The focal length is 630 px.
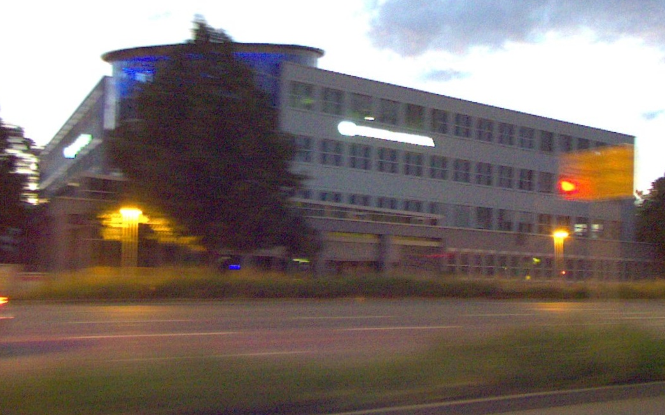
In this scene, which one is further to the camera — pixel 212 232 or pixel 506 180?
pixel 506 180

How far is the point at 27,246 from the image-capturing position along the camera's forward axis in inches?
1737

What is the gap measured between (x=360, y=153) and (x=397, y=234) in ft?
26.7

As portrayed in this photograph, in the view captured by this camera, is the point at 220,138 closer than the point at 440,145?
Yes

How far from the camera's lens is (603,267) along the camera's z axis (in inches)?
2154

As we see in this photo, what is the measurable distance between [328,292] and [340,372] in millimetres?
18806

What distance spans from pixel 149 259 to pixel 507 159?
34.3m

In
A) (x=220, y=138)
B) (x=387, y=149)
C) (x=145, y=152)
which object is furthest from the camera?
(x=387, y=149)

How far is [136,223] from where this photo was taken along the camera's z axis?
94.3 feet

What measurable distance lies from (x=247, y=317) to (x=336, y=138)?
102 ft

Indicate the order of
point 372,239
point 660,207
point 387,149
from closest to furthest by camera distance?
point 372,239, point 387,149, point 660,207

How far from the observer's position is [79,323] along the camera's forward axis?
1445 centimetres

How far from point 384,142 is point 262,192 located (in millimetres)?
19713

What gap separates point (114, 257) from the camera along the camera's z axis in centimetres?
4228

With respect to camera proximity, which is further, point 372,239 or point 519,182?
point 519,182

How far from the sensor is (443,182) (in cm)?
5234

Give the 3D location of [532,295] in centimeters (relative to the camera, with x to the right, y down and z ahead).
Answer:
(958, 410, 3037)

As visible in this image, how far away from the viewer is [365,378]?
21.0 feet

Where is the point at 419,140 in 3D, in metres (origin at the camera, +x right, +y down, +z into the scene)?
(6.91, -5.12, 51.23)

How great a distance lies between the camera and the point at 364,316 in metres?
18.5

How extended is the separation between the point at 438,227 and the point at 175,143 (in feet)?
70.7

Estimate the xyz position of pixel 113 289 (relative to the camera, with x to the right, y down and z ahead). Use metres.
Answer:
(-7.82, 2.80, 21.80)

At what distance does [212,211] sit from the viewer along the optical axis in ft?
94.6
